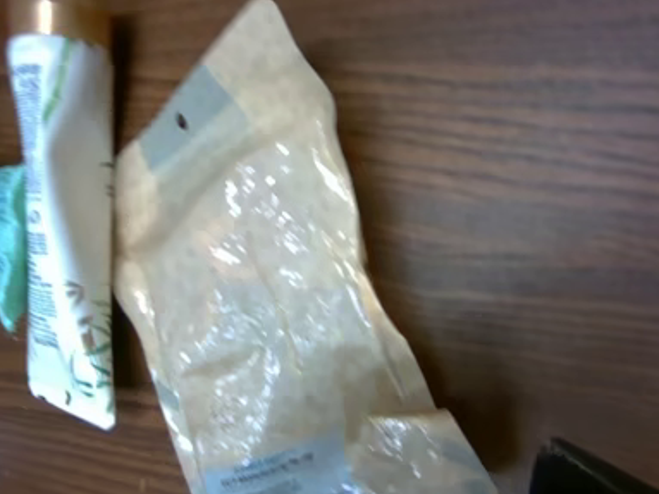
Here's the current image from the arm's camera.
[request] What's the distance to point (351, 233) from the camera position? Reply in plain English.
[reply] Point (351, 233) appears at a camera distance of 21.4 centimeters.
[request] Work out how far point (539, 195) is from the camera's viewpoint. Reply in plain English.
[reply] Along the camera's viewing axis, point (539, 195) is 22.8 centimeters out.
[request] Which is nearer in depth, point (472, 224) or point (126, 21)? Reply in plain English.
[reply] Of point (472, 224) and point (126, 21), the one in front from the camera's view is point (472, 224).
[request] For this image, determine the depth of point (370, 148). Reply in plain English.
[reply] Measured from the camera, point (370, 148) is 24.8 centimeters away.
